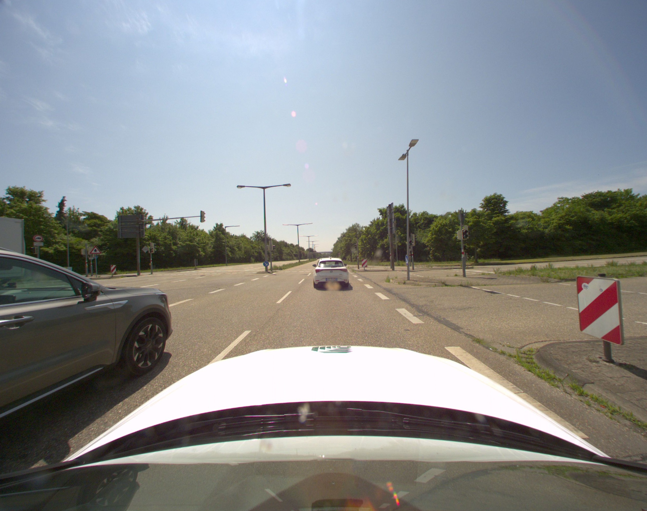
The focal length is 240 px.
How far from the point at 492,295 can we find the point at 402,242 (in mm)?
34899

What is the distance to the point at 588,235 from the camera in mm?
40258

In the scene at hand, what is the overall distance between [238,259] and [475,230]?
2345 inches

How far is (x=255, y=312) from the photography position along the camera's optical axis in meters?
6.77

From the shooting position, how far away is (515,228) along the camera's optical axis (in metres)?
37.0

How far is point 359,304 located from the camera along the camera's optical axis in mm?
7544

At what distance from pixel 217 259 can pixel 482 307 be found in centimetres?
6017

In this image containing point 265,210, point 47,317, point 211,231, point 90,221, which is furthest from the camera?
point 211,231

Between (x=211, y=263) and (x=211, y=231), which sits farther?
(x=211, y=231)

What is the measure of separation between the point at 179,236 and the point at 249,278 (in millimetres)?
38617

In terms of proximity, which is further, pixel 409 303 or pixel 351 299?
pixel 351 299

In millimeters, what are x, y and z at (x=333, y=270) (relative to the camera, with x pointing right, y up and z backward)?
(262, -744, -10891)

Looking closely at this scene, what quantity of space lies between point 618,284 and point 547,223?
40.3 m

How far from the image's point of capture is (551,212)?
45.3 m

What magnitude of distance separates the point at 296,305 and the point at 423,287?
615cm

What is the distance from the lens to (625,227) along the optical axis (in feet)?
133

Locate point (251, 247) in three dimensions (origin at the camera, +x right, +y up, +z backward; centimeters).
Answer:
(-2500, 223, -7883)

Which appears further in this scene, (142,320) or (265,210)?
(265,210)

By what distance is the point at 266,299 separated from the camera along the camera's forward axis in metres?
8.95

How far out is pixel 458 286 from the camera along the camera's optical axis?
10.8 metres

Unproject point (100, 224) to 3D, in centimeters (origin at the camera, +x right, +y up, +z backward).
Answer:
(-3856, 499, -4095)

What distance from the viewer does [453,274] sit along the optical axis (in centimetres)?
1684

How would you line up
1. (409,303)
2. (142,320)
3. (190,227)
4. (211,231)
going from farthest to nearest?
(211,231) → (190,227) → (409,303) → (142,320)
